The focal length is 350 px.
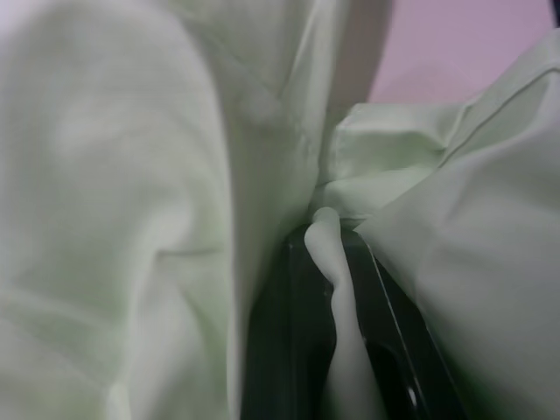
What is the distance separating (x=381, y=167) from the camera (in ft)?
0.300

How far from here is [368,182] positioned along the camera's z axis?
0.090 meters

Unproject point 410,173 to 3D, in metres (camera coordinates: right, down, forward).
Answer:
(0.034, -0.010, 0.090)

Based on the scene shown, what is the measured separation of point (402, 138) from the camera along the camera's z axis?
0.089 metres

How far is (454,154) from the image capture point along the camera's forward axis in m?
0.086

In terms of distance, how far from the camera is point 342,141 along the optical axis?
89 mm

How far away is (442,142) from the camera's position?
0.088m

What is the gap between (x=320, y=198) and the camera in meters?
0.089

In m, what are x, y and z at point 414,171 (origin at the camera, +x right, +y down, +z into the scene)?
(0.035, -0.011, 0.090)

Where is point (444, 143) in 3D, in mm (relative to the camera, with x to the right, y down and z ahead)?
(42, -17, 88)

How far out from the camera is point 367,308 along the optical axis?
0.059 m

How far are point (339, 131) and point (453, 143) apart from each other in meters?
0.029

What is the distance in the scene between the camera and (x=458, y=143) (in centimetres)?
8.6
